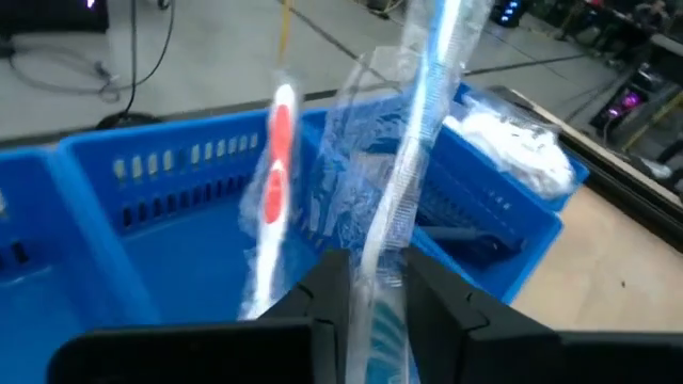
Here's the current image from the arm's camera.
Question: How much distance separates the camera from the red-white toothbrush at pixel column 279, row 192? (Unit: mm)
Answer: Roughly 168 mm.

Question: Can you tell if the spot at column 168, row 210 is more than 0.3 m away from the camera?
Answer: No.

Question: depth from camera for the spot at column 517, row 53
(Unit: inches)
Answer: The camera is 174.6 in from the spot at column 517, row 53.

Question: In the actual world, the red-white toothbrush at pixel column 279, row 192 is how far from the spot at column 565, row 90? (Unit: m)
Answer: Straight line: 4.745 m.

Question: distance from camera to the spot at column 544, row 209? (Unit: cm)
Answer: That's 22.5 cm.

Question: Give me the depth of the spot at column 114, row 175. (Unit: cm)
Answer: 15.3 cm, roughly.

